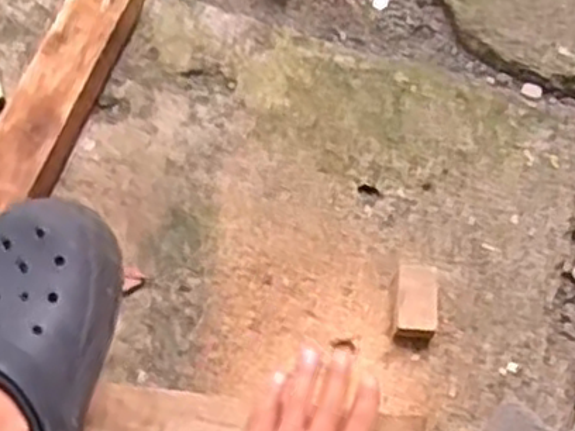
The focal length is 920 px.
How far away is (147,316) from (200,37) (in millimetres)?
309

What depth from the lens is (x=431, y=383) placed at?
0.80 meters

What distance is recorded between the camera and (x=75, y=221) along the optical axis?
63.5cm

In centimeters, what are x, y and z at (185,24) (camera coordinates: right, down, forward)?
(-10.6, -19.8, 96.9)

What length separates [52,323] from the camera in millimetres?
607

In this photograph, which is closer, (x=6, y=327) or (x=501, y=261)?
(x=6, y=327)

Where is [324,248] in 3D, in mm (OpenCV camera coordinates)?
(35, 31, 861)

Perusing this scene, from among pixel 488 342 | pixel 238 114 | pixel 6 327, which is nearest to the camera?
pixel 6 327

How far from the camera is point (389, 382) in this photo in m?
0.80

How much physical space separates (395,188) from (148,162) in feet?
0.78

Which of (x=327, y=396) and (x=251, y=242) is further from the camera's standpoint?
(x=251, y=242)

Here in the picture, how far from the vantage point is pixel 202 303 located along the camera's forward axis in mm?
839

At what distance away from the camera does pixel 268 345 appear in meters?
0.82

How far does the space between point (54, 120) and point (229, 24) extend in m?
0.22

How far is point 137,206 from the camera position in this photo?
34.56 inches

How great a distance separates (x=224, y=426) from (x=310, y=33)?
1.668ft

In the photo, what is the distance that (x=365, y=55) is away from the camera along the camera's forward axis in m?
0.97

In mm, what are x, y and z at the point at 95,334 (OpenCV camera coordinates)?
(-129, 80, 621)

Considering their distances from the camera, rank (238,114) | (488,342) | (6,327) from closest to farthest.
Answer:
(6,327) → (488,342) → (238,114)

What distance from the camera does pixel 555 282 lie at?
0.85 metres

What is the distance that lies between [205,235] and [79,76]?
191 mm

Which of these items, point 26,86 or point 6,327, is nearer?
point 6,327

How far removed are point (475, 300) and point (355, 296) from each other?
0.366ft
